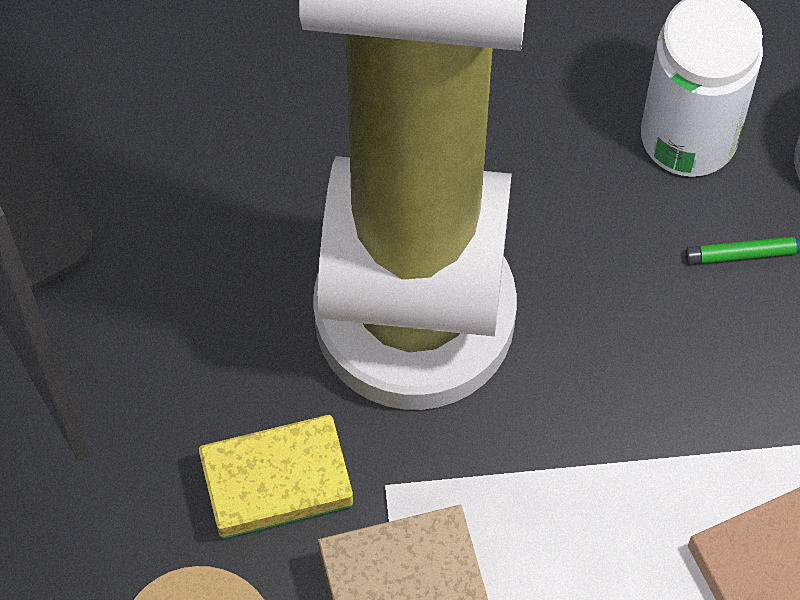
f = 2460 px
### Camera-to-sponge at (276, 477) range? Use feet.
5.0 ft.

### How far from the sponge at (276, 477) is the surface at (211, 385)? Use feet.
0.3 ft.

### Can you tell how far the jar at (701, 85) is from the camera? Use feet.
5.0 ft.

